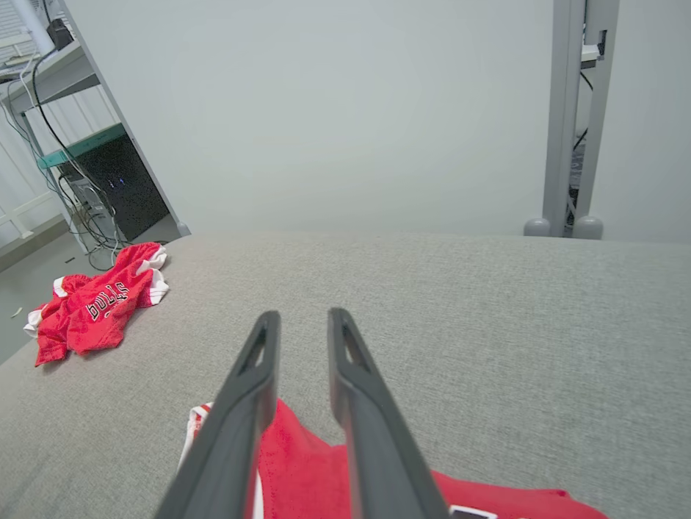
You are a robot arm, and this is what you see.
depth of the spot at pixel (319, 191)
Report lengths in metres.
0.799
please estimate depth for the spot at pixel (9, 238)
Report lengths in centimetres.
189.2
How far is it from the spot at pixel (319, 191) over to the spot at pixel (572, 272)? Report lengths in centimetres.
55.7
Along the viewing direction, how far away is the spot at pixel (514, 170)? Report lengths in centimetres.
61.8
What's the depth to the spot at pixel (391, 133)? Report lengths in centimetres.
66.4
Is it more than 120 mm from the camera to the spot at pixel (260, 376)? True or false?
False.
